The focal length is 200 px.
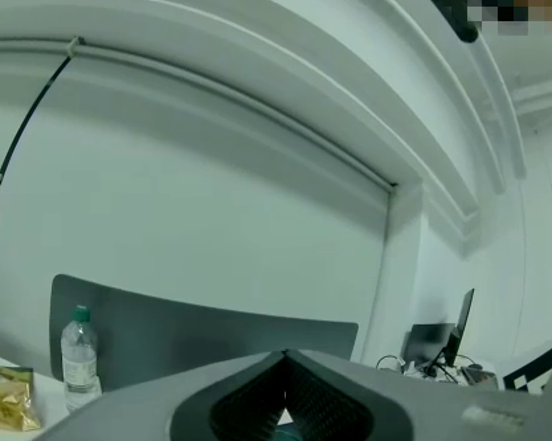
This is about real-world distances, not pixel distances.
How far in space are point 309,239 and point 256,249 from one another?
0.811 ft

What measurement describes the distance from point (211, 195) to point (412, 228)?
1.026m

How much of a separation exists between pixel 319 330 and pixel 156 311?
0.422 metres

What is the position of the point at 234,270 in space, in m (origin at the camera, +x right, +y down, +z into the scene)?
(-0.151, 0.180, 0.702)

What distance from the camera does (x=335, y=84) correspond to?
2.697 ft

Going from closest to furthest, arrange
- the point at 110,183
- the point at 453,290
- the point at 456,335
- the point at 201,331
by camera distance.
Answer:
1. the point at 201,331
2. the point at 110,183
3. the point at 456,335
4. the point at 453,290

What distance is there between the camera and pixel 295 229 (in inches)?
32.91

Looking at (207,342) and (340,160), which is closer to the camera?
(207,342)

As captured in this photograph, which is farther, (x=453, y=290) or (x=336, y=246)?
(x=453, y=290)

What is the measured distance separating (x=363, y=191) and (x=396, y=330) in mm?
771

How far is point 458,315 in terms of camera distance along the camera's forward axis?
122.2cm

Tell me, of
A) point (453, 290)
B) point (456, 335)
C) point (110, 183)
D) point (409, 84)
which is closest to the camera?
point (110, 183)

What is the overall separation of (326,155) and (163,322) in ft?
3.132

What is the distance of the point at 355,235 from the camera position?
98.5 centimetres

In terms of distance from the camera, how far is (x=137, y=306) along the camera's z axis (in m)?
0.332

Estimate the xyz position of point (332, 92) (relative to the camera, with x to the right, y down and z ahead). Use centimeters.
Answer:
(22.7, -54.4, 76.5)

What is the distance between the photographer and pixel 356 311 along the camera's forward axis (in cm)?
92.0

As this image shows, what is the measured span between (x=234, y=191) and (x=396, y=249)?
908 mm

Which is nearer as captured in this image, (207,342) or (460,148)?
(207,342)

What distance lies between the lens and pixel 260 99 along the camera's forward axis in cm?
85.1

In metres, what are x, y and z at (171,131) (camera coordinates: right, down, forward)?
(-0.383, -0.334, 0.684)

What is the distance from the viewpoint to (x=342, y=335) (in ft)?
1.758

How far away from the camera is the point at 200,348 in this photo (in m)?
0.370
